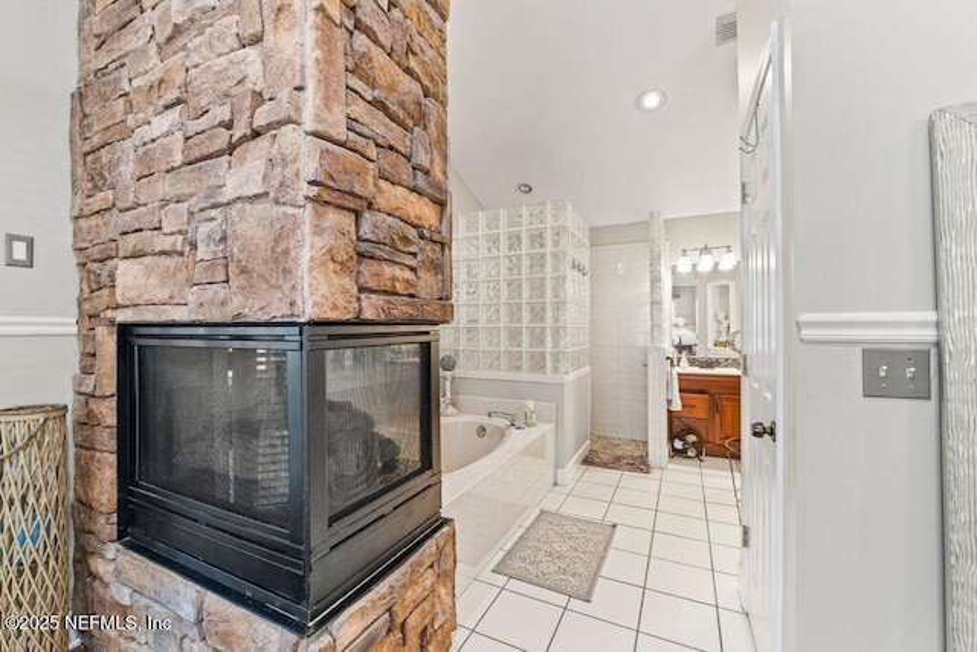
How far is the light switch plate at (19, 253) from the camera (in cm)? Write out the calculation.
Opposite edges: (19, 234), (19, 267)
Physical span: about 10.7 cm
Span in the image = 267 - 234 = 33 px
Focal length: about 420 px
Depth = focal length * physical span / span in the image = 420 * 10.7 / 33 = 136.2 cm
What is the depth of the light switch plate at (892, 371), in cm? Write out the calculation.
Opposite edges: (862, 374), (931, 374)
Physical span: about 16.0 cm
Span in the image = 931 - 862 = 69 px
Depth = focal length * physical span / span in the image = 420 * 16.0 / 69 = 97.4 cm
